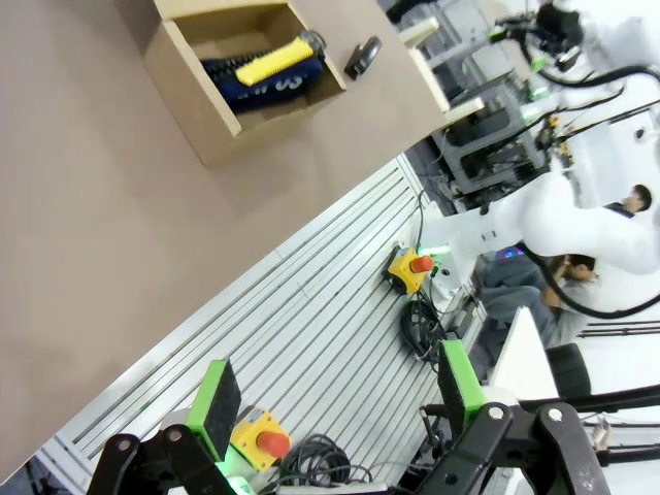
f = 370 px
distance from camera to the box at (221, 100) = 39.3 cm
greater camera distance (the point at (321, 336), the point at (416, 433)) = the point at (416, 433)
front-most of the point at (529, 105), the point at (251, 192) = the point at (251, 192)
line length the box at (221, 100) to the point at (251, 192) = 14.3 cm
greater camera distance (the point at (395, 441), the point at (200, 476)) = the point at (395, 441)
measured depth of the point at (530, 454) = 8.5 cm
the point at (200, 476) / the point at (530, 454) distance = 8.9 cm
